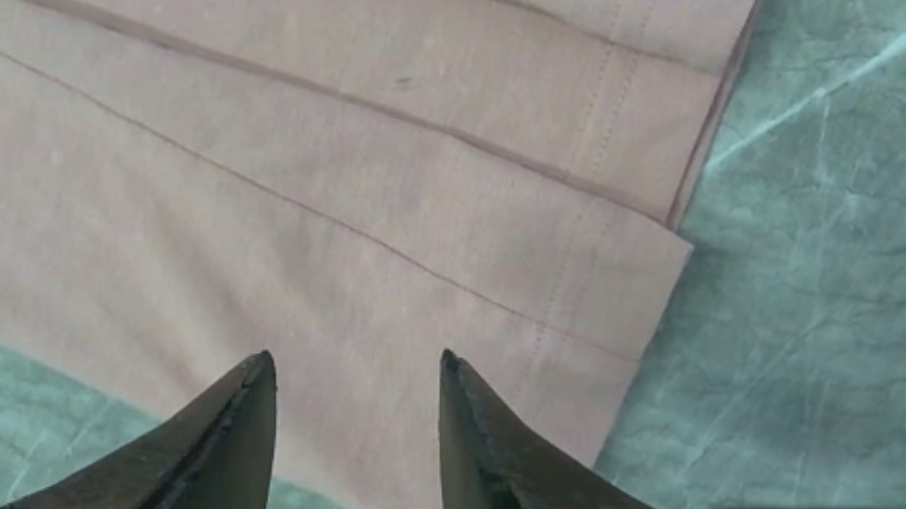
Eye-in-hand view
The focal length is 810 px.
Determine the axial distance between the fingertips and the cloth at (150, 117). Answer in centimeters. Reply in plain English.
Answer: Approximately 9.6 centimeters.
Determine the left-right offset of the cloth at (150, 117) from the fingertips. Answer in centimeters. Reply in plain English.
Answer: About 6.0 centimeters to the left.
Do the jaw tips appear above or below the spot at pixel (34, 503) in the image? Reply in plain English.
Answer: The jaw tips appear above the spot at pixel (34, 503) in the image.
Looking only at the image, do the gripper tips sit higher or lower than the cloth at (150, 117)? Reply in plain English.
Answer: The gripper tips are lower in the image.
